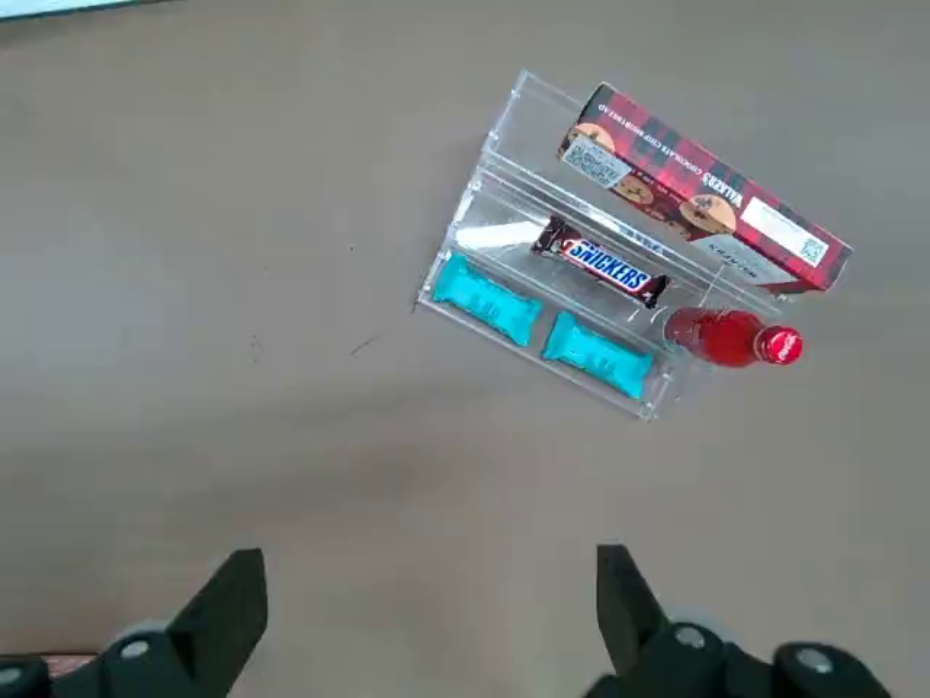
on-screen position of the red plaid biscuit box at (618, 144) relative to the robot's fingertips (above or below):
above
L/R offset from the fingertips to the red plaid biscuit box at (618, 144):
12 cm right
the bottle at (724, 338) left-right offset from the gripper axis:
23 cm right
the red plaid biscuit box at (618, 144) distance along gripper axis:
29 cm
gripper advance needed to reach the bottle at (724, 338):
33 cm
